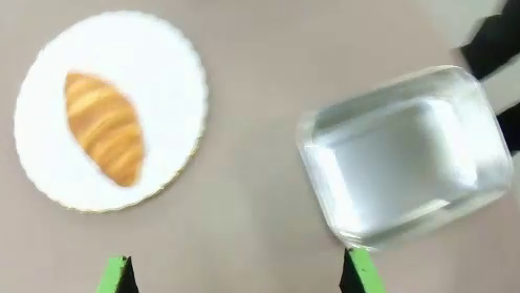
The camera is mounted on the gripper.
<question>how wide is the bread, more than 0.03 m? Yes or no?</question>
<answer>Yes</answer>
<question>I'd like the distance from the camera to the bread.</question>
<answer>Approximately 0.345 m</answer>
